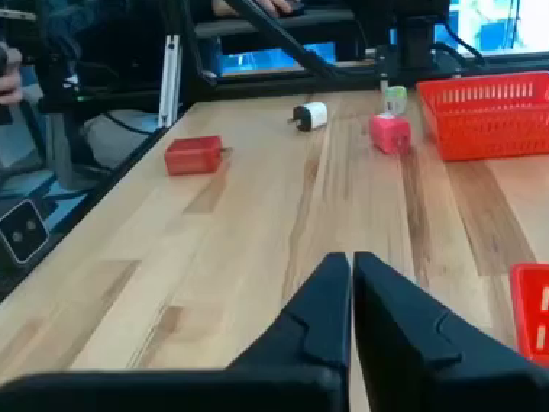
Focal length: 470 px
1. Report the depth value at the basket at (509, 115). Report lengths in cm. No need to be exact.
Roughly 45 cm
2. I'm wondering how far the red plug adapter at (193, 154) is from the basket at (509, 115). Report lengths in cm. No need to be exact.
Roughly 33 cm
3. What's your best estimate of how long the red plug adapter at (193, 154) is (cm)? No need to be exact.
Roughly 6 cm
